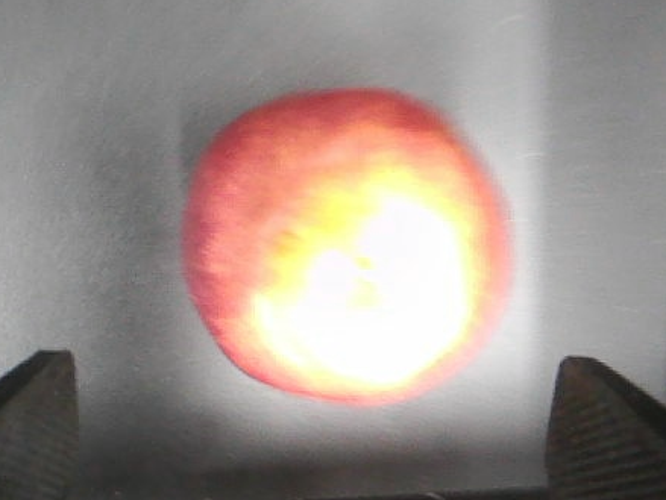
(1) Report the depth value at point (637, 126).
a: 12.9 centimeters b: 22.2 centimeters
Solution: b
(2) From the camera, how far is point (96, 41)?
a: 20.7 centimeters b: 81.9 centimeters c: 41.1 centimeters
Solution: a
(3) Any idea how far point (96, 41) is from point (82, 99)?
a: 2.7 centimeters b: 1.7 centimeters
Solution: b
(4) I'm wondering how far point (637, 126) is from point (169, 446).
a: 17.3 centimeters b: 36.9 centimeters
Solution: a
